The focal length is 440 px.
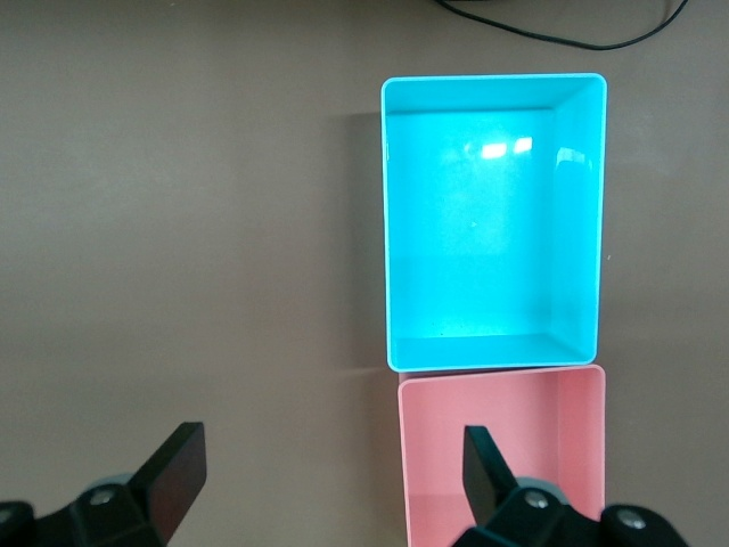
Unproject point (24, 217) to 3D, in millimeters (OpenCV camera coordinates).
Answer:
(-447, -76, 569)

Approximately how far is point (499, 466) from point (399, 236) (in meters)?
0.475

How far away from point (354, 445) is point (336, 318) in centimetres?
18.2

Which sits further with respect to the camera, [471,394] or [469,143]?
[471,394]

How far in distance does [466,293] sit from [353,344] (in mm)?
167

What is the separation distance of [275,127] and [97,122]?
0.226 meters

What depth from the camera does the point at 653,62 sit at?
0.561 metres

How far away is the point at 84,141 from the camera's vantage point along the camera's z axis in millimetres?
559

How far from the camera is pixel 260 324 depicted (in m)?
0.592

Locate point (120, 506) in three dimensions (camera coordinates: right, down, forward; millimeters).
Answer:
(-59, 55, 103)

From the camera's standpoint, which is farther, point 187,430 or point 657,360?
point 657,360

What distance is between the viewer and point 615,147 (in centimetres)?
57.3

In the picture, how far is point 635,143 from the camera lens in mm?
573

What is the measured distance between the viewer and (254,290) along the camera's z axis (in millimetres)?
587

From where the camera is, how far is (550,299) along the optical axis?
59.6 centimetres

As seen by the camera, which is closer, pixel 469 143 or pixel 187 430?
pixel 187 430

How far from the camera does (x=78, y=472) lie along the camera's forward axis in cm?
61.2

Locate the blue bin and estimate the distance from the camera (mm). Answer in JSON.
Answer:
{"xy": [575, 218], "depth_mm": 526}
